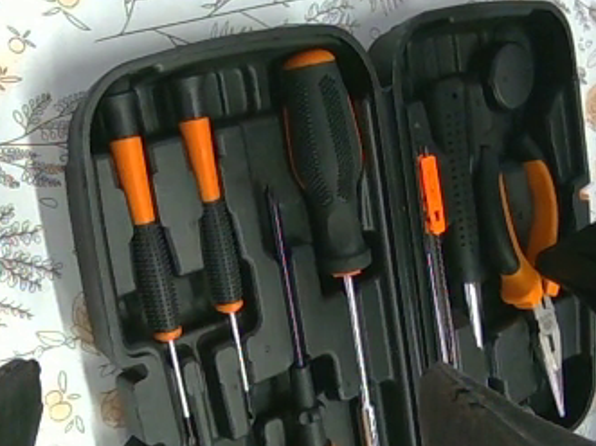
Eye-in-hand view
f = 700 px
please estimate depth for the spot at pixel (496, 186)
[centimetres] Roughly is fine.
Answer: around 38 cm
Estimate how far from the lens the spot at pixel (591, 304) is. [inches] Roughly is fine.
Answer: around 14 in
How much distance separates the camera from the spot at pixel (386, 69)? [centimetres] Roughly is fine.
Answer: around 32 cm
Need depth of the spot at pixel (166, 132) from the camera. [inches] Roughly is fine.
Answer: around 10 in
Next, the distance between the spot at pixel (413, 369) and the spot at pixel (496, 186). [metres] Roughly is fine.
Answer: around 0.11 m
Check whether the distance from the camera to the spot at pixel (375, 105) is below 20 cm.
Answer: nope
